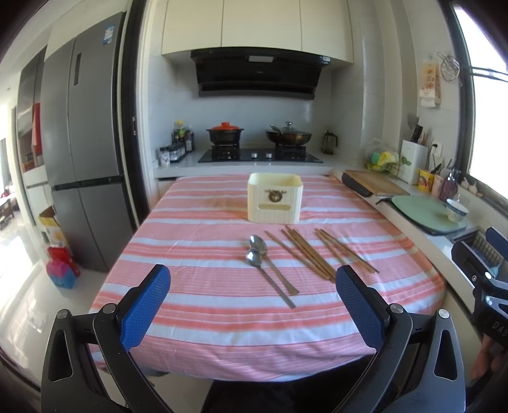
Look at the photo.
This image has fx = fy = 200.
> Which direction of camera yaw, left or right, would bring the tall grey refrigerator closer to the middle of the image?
left
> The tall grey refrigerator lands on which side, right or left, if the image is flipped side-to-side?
right
